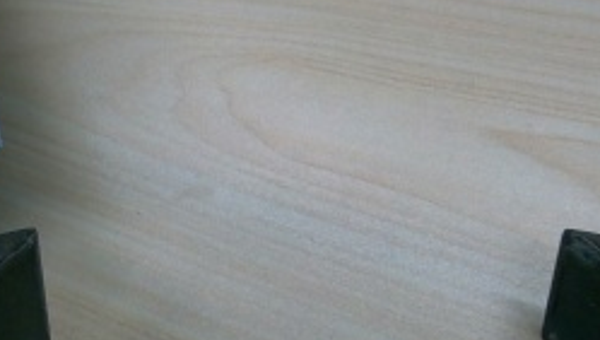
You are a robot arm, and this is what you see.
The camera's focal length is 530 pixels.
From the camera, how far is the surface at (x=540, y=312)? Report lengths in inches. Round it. About 4 inches
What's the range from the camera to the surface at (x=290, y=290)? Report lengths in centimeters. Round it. About 11 centimeters
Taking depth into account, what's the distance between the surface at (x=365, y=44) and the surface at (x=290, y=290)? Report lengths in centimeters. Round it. About 7 centimeters
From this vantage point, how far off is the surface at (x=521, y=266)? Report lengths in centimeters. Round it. About 11 centimeters
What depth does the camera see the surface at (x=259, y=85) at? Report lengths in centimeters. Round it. About 14 centimeters
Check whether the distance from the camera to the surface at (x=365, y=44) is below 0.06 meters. No
